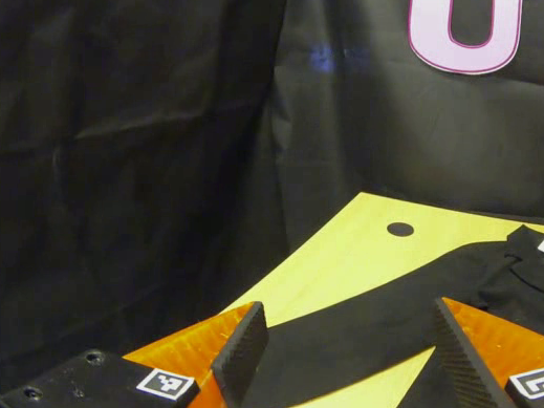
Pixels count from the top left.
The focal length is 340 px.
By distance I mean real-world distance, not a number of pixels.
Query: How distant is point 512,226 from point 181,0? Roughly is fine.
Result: 819 mm
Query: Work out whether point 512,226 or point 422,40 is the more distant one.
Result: point 422,40
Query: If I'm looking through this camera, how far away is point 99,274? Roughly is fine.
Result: 521 mm
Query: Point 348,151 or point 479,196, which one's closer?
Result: point 479,196
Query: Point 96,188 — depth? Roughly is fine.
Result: 492 mm
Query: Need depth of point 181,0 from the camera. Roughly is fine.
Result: 497 mm
